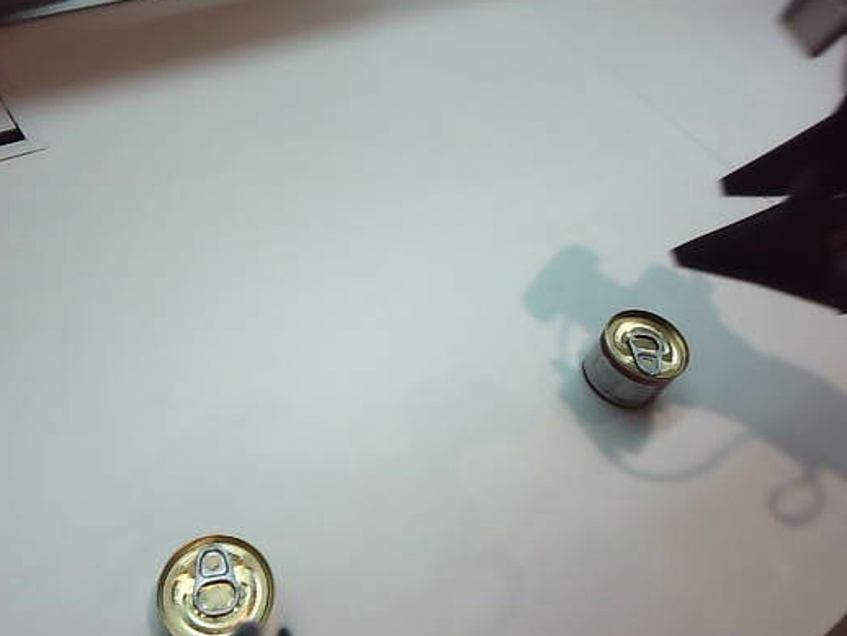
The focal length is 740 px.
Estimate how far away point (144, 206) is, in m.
0.531
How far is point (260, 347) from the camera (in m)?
0.475
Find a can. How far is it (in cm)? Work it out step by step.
Position in the image: (641, 355)
Opposite edges: (598, 394), (669, 323)
Size in the image = √((669 − 598)² + (394 − 323)²) = 100 px
Real size ≈ 6.4 cm
Depth = focal length × real size ÷ size in the image = 740 × 6.4 ÷ 100 = 47.4 cm
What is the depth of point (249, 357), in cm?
46.9
